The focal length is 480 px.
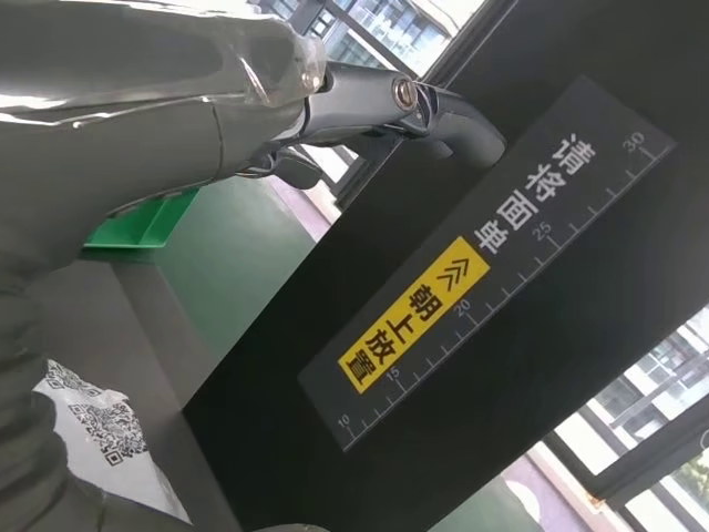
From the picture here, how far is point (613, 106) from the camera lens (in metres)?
0.201

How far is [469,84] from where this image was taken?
0.234 metres

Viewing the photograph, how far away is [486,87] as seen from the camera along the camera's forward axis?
23.0cm

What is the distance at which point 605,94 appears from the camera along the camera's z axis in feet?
0.666

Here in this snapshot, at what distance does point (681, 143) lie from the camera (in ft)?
0.617
